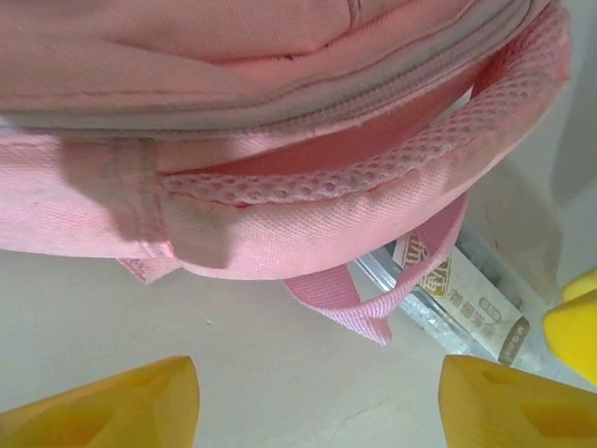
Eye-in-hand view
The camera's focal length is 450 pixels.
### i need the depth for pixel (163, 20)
81 mm.

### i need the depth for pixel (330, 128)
98 mm.

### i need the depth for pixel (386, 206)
100 mm.

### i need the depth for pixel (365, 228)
102 mm.

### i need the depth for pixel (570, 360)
139 mm.

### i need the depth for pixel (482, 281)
181 mm.

